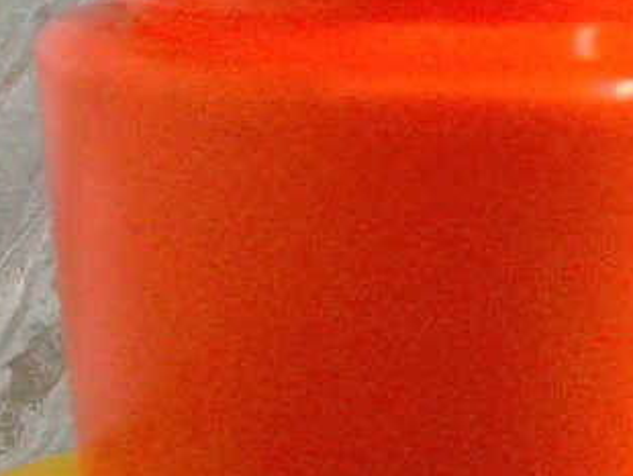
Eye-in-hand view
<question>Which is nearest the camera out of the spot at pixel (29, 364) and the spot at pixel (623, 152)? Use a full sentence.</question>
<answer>When the spot at pixel (29, 364) and the spot at pixel (623, 152) are compared by distance to the camera, the closer is the spot at pixel (623, 152).</answer>
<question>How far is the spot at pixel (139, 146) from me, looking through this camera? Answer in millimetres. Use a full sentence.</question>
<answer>From where the picture was taken, the spot at pixel (139, 146) is about 48 mm away.</answer>
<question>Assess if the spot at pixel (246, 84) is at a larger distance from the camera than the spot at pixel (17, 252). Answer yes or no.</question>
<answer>no</answer>
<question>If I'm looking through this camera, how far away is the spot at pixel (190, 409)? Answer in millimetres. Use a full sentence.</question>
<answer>The spot at pixel (190, 409) lies at roughly 51 mm from the camera.</answer>
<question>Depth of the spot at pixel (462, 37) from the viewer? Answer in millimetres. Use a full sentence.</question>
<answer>The spot at pixel (462, 37) appears at a camera distance of 43 mm.</answer>
